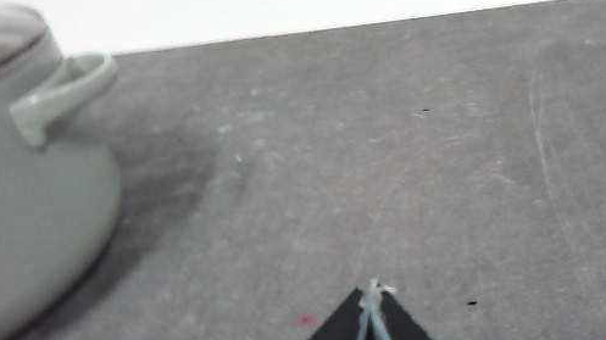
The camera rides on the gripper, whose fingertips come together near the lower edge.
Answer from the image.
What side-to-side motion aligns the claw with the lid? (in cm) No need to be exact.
Left 22 cm
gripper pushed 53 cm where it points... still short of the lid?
No
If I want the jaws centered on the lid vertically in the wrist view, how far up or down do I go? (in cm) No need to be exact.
Up 5 cm
